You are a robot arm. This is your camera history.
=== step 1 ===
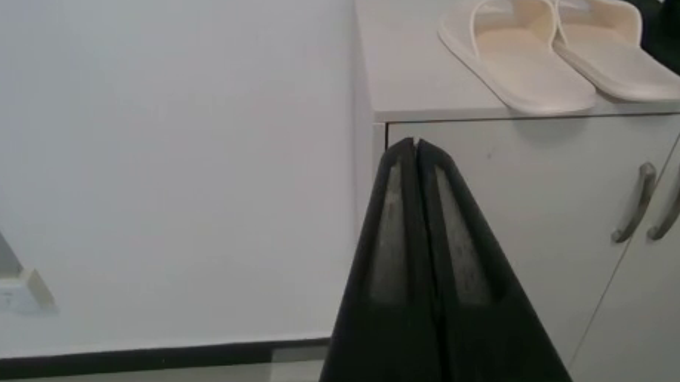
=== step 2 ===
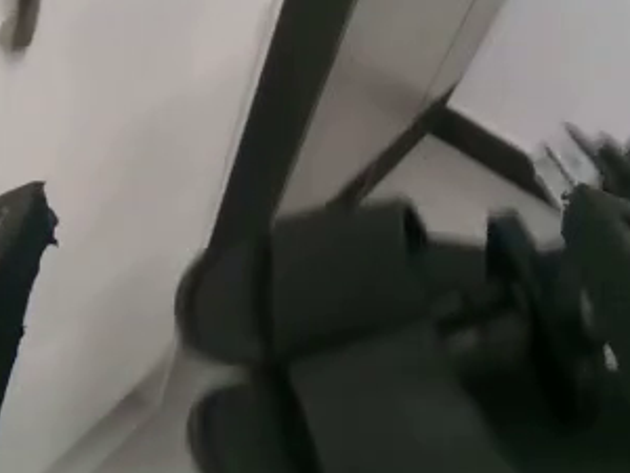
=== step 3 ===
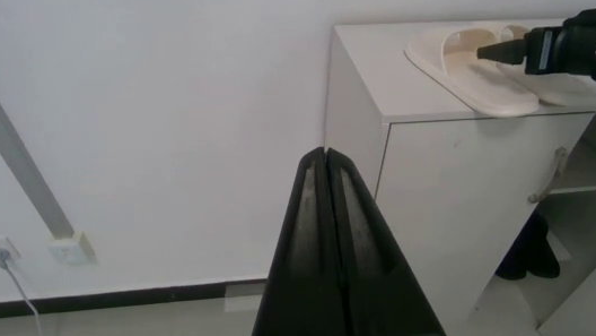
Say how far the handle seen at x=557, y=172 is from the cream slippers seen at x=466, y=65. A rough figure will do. Roughly 18 cm
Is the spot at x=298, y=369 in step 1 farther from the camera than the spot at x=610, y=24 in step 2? No
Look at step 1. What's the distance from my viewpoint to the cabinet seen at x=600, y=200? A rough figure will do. Roughly 41 cm
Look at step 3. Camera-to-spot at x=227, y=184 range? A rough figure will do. Roughly 76 cm
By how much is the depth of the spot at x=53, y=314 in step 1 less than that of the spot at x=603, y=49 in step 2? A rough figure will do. 42 cm
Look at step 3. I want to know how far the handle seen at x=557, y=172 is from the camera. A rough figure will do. Roughly 45 cm
